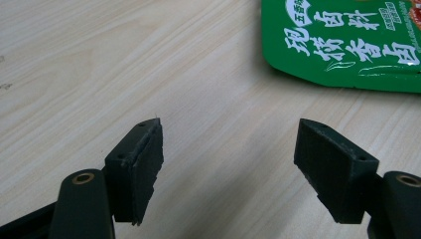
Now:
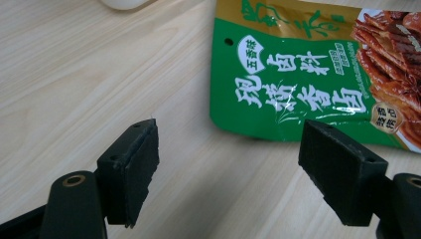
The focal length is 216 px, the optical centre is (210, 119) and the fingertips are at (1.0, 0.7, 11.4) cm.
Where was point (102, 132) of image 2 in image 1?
[158, 72]
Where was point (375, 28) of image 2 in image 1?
out of view
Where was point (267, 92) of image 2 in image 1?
[315, 44]
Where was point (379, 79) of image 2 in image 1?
out of view
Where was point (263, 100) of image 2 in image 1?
[311, 50]
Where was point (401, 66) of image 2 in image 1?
out of view
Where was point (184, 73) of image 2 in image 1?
[231, 26]
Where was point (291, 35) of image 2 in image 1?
out of view
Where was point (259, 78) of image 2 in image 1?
[307, 31]
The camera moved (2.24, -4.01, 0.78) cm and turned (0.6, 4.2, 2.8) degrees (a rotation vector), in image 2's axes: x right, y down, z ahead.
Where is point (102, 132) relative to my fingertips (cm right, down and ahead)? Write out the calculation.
Same point in image 1: (158, 72)
Lens distortion: small
Corrected for the turn = (158, 72) rotated by (-0.6, -4.2, -2.8) degrees = (139, 76)
Disparity in y = 76 - 132 = -56 px
Pixels from centre = 76 - 119 = -43 px
Depth = (focal length * move down - pixels from centre * move ahead) / disparity = (216 * (-4.01) - (-43) * 0.78) / (-56) = (-866.16 - (-33.54)) / (-56) = -832.62 / (-56) = 14.9 cm
Right of the camera = (x - centre x) * depth / focal length = (102 - 210) * 14.9 / 216 = -7.5 cm
Down from the camera = (y - centre y) * depth / focal length = (132 - 119) * 14.9 / 216 = 0.9 cm
Offset = (right, down, depth) - fingertips = (-7.5, 0.9, 14.9) - (1.0, 0.7, 11.4) = (-8.5, 0.2, 3.5) cm
Between the fingers? no
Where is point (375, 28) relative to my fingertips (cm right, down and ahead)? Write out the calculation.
Same point in image 1: out of view, so can't triangulate
Depth by eye: about 21.1 cm
Right of the camera: about 16.3 cm
Down from the camera: about -9.0 cm
Offset = (right, down, depth) - fingertips = (16.3, -9.0, 21.1) - (1.0, 0.7, 11.4) = (15.3, -9.7, 9.7) cm
Between the fingers? no
